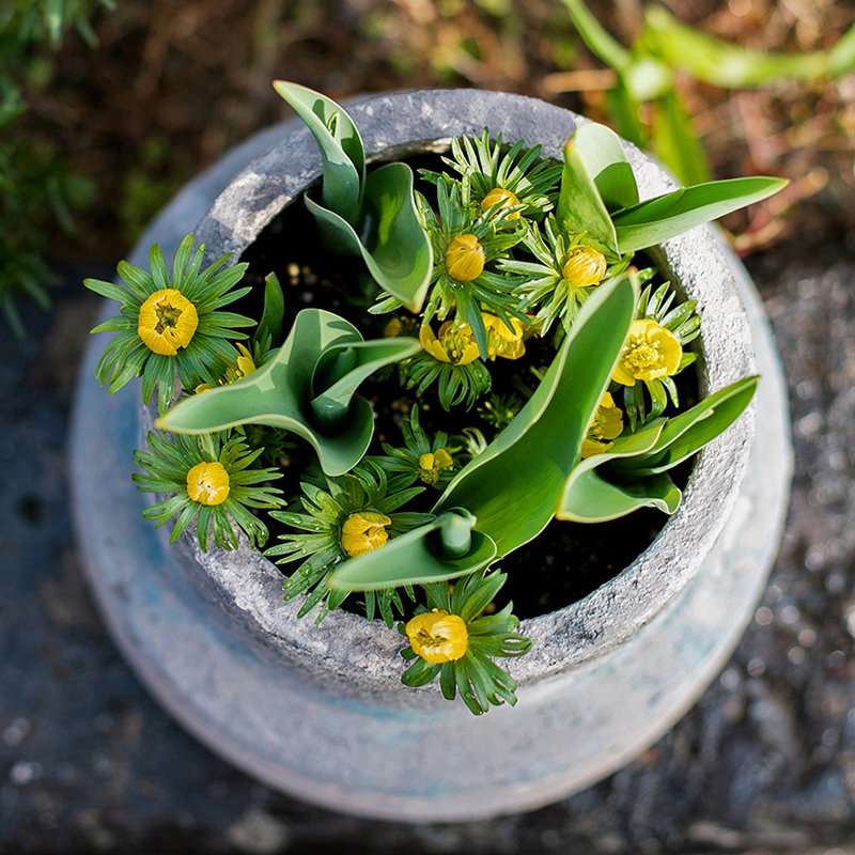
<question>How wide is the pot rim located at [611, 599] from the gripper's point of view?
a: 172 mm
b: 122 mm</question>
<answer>a</answer>
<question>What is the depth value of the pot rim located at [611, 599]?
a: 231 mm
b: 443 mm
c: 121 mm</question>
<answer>b</answer>
